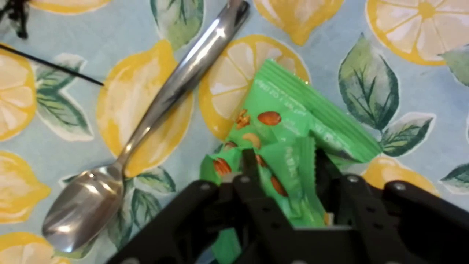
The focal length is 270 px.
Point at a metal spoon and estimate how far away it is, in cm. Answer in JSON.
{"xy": [154, 117], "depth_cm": 17.7}
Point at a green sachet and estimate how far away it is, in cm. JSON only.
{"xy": [289, 176], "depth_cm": 14.8}
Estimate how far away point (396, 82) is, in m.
0.177
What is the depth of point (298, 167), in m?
0.148
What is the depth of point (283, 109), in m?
0.159
